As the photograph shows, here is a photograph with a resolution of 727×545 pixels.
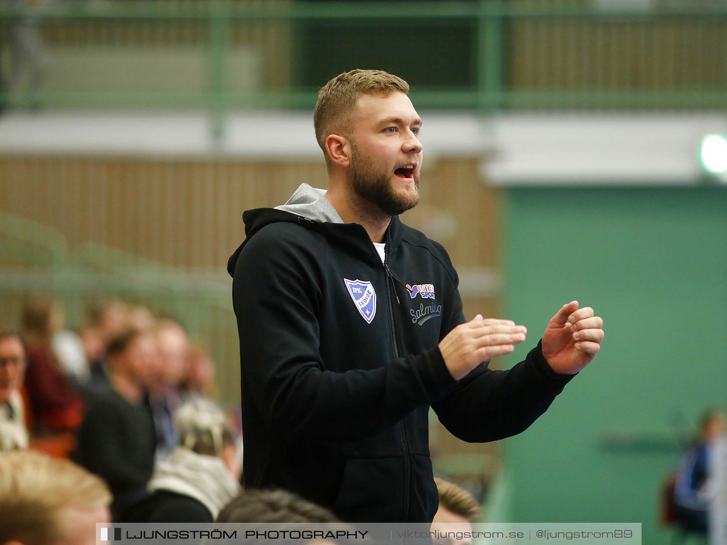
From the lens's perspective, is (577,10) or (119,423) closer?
(119,423)

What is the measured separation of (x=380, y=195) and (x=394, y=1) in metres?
16.6

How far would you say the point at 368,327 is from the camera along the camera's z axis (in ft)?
12.8

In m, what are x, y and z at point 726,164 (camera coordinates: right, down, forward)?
(3.45, -1.03, 17.24)

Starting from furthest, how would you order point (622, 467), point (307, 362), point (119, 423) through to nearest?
point (622, 467) > point (119, 423) > point (307, 362)

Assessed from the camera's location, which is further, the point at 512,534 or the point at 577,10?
the point at 577,10

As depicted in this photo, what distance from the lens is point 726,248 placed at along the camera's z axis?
18.1m

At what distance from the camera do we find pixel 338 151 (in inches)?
162

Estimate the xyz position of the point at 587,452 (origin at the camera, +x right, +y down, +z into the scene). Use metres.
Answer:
(2.19, 1.76, 17.73)

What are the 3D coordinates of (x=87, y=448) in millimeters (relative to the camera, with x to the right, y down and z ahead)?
(-1373, 874, 9035)

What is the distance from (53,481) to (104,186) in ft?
51.4

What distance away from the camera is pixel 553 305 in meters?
18.2

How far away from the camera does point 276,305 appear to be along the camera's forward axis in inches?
145

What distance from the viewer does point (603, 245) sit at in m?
18.2

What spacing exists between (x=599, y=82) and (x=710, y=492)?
5.91 m

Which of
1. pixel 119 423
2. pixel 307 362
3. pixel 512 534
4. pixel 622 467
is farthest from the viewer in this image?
pixel 622 467

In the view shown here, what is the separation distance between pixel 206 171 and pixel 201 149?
29cm

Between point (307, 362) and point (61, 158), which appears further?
point (61, 158)

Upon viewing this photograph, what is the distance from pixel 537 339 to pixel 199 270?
3.69 m

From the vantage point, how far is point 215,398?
16.3m

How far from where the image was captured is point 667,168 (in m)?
17.6

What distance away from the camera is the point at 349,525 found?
3.30 metres

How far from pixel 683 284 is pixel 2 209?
691cm
